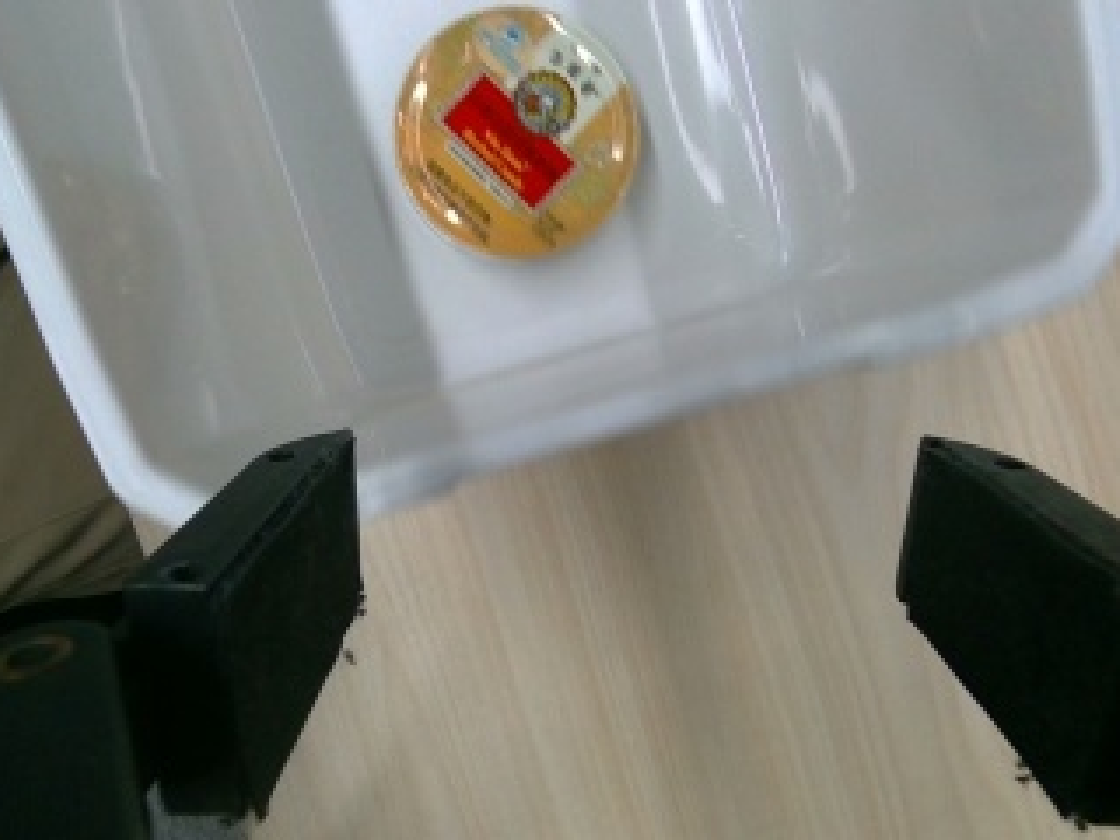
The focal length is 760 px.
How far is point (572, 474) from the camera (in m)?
0.259
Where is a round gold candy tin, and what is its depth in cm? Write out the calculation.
Position in the image: (516, 113)
Edges: (397, 133), (638, 133)
Size in the image = 638 - 397 = 241 px
Real size ≈ 6.8 cm
Distance = focal length · real size / size in the image = 760 · 6.8 / 241 = 21.4 cm
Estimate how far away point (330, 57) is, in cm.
23.6
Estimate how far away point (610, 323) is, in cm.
25.0
